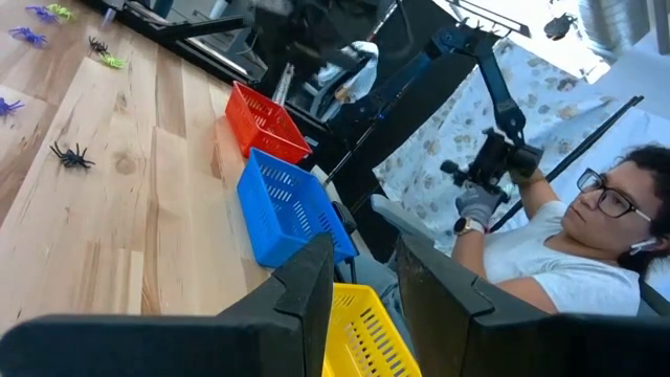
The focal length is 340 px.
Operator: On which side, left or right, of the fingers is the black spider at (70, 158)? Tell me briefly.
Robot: Should be left.
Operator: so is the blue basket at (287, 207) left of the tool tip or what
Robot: Yes
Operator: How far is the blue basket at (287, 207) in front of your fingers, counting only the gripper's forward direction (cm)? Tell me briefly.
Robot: 35.1 cm forward.
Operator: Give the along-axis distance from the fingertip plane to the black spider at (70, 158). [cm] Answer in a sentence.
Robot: The black spider at (70, 158) is 19.4 cm ahead.
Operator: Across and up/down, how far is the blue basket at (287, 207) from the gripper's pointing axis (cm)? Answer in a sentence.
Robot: The gripper should go 8.3 cm left and 13.1 cm down.
